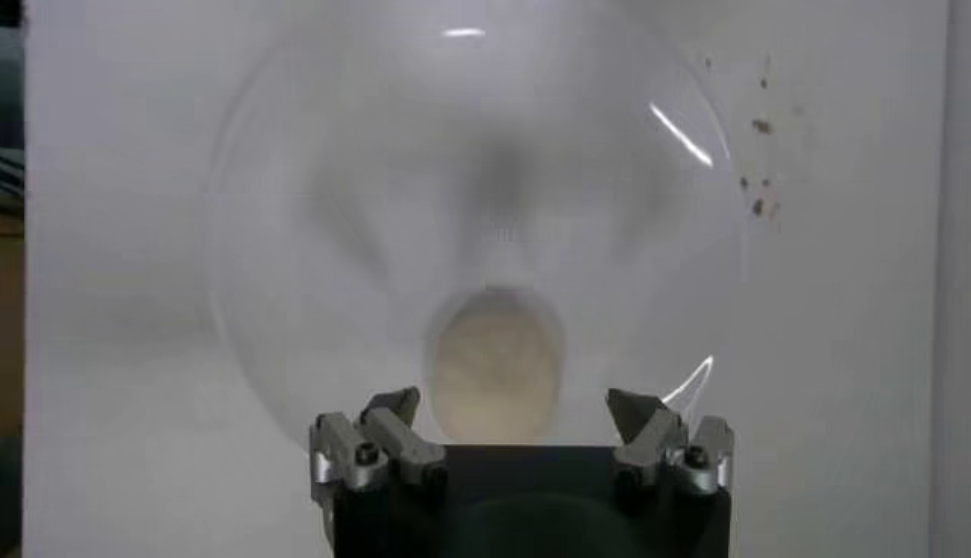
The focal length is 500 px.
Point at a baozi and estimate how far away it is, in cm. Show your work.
Pixel: (496, 357)
Opposite edges: (431, 373), (559, 373)
Size in pixels = 559 - 431 = 128 px
Physical size ≈ 8.0 cm
Distance = focal length × physical size / size in pixels = 500 × 8.0 / 128 = 31.2 cm
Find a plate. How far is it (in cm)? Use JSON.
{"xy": [305, 228], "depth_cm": 28.4}
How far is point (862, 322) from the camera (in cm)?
35.6
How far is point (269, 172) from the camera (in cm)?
27.4
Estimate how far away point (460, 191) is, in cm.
30.3
